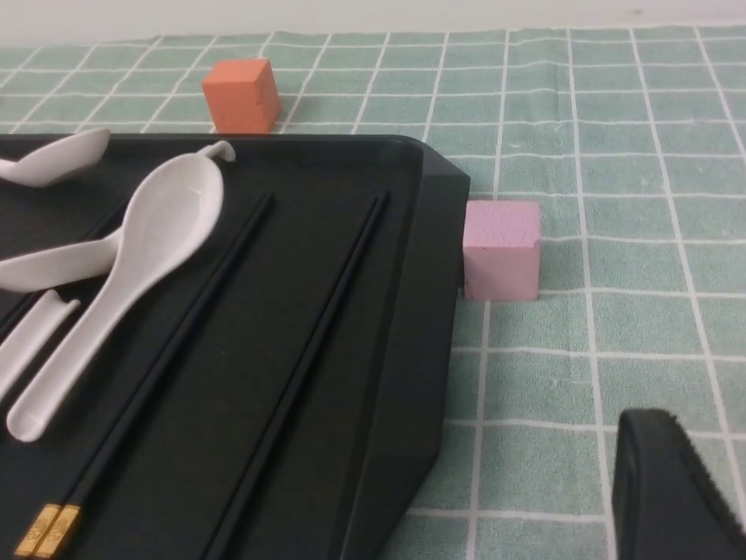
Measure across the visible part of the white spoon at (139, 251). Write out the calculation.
Real span ≈ 15.7 cm
Endpoints: (22, 392), (214, 162)
Apparent span = sqrt((214 - 22)^2 + (392 - 162)^2) = 300 px
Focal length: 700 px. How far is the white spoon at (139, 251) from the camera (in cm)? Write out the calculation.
Depth = focal length * real span / apparent span = 700 * 15.7 / 300 = 36.6 cm
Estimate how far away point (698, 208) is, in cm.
38.2
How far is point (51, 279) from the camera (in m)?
0.353
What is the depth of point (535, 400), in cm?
29.5
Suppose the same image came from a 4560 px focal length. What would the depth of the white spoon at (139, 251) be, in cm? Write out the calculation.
Depth = focal length * real span / apparent span = 4560 * 15.7 / 300 = 238.6 cm
